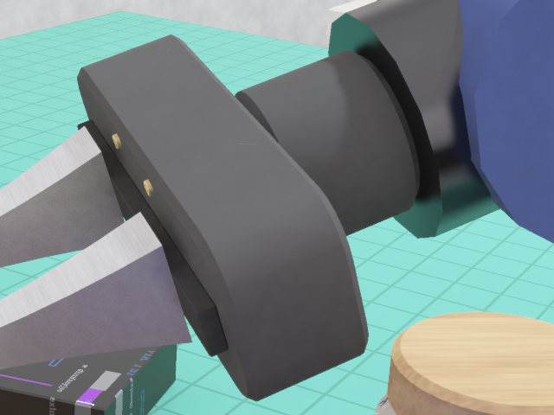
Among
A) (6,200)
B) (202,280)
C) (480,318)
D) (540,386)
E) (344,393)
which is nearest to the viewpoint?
(540,386)

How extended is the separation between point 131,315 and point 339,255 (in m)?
0.068

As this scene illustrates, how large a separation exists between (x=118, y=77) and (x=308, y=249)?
0.398 ft

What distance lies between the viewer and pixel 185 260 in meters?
0.378

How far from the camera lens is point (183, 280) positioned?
36.9cm

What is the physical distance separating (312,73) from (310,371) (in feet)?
0.329

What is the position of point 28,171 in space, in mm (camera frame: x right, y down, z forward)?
(-83, -12, 431)

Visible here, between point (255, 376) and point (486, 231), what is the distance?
50.7 centimetres

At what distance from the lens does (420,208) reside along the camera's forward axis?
42.7 cm

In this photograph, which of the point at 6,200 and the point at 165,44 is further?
the point at 165,44

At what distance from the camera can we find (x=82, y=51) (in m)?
1.245

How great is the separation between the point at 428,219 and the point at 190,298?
9.8 centimetres

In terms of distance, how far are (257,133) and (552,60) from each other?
0.296 ft

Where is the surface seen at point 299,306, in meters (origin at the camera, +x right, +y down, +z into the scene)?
(0.006, 0.027, 0.352)

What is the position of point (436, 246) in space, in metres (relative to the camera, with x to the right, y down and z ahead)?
(0.100, 0.025, 0.810)

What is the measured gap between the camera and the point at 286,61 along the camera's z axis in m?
1.260

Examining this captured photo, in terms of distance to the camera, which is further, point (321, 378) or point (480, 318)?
point (321, 378)

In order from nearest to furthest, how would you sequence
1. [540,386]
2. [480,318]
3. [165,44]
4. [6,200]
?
1. [540,386]
2. [480,318]
3. [6,200]
4. [165,44]

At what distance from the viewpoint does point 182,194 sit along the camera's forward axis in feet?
1.201

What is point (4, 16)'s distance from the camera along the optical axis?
3.069m

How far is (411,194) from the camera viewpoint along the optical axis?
0.414 metres

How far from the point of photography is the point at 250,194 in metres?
0.359

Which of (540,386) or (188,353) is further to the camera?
(188,353)
